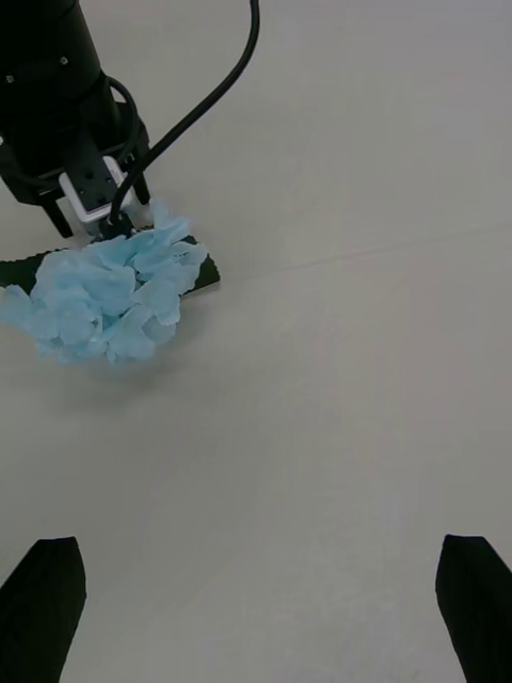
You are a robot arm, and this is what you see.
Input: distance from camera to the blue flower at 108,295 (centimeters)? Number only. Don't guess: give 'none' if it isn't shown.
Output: 28.5
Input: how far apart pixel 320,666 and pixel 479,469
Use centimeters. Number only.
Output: 18.4
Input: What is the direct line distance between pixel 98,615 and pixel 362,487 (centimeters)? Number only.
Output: 21.9
